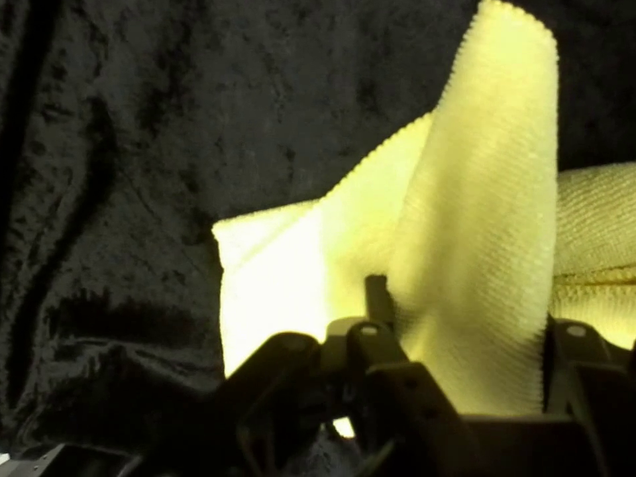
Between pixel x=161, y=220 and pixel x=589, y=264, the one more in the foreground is pixel x=589, y=264.
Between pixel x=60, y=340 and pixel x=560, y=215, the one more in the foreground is pixel x=560, y=215.
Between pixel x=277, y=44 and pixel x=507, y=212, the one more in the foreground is pixel x=507, y=212.
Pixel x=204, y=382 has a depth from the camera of 23.9 centimeters.
